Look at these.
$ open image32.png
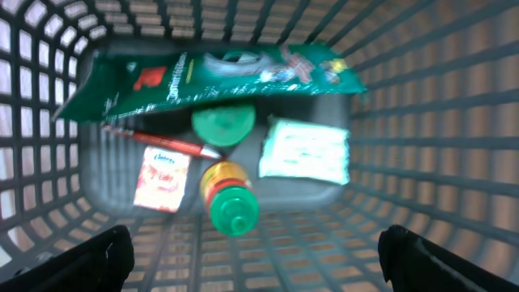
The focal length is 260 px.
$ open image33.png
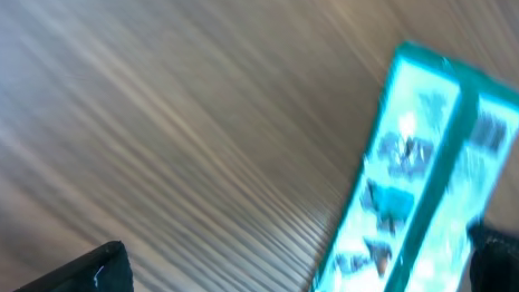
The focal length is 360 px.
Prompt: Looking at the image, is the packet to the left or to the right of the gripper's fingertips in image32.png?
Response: left

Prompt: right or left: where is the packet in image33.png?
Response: right

